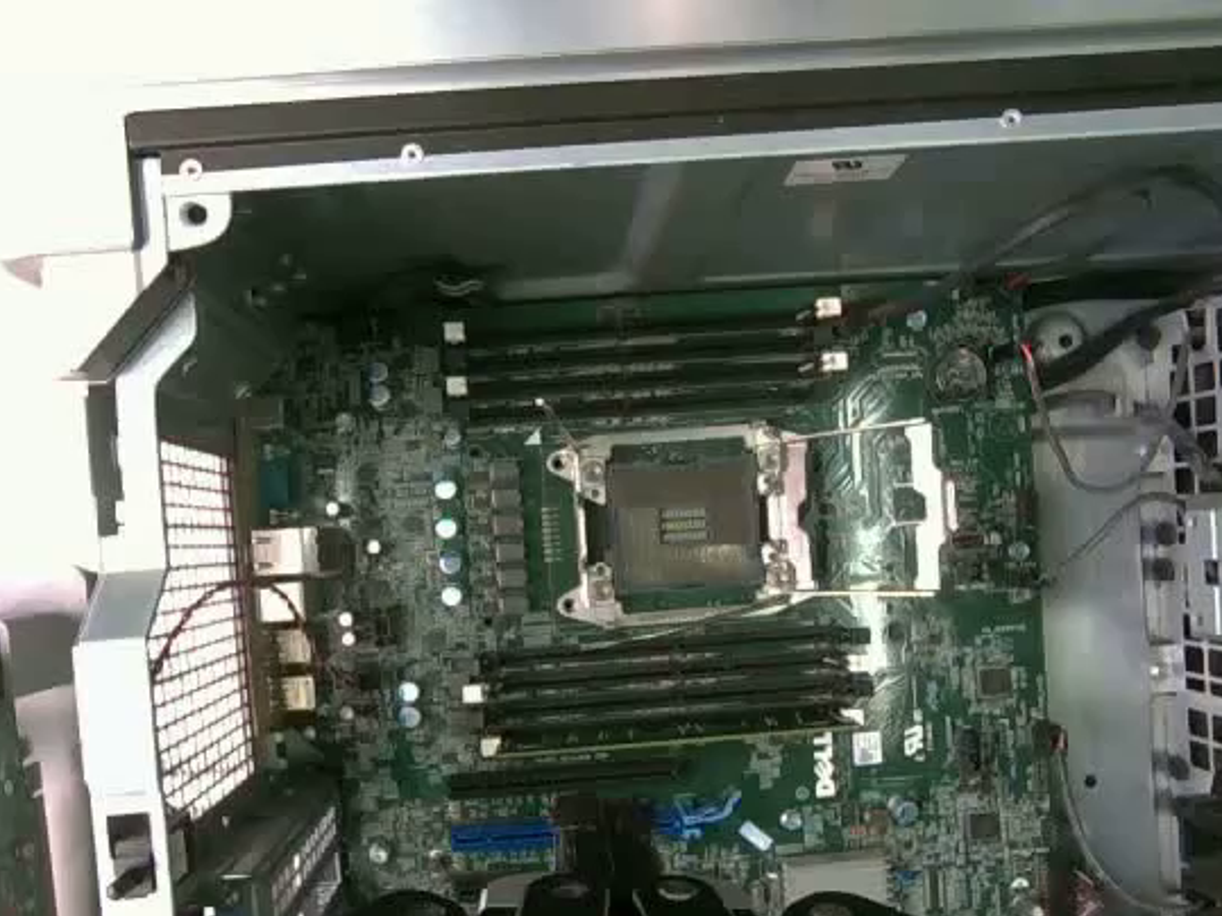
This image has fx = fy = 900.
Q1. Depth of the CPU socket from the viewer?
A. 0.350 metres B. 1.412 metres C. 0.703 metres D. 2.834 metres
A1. A

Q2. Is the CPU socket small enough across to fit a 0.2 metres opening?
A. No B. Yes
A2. B

